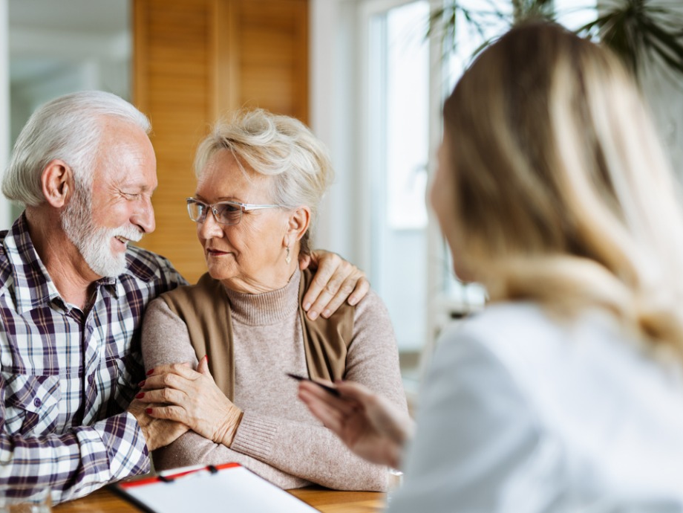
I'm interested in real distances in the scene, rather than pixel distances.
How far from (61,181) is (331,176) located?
23.9 inches

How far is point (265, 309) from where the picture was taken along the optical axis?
69.4 inches

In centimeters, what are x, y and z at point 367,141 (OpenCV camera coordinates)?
(17, -76, 540)

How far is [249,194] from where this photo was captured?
1760 millimetres

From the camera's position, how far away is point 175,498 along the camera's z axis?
3.82ft

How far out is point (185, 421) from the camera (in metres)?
1.45

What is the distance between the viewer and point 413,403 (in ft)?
15.9

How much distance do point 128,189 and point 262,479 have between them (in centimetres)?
72

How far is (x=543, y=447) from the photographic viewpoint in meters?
0.68

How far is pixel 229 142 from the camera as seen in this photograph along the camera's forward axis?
1.76 m

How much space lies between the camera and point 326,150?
186cm

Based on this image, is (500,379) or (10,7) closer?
(500,379)

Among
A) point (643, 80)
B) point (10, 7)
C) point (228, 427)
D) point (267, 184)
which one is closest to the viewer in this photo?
point (228, 427)

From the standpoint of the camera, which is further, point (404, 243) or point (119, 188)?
point (404, 243)

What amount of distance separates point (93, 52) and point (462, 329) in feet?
16.1

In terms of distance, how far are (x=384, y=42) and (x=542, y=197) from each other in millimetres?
4765

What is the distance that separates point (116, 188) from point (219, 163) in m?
0.23

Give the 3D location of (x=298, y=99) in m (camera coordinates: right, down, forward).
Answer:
(-0.29, -1.08, 5.57)

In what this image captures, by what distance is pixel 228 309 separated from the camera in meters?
1.76

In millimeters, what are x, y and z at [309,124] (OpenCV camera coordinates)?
(-223, -907, 5590)

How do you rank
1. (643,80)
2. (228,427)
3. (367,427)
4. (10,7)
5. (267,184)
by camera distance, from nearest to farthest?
(367,427)
(228,427)
(267,184)
(643,80)
(10,7)

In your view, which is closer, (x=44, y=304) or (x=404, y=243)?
(x=44, y=304)

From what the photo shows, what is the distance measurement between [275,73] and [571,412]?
16.5 feet
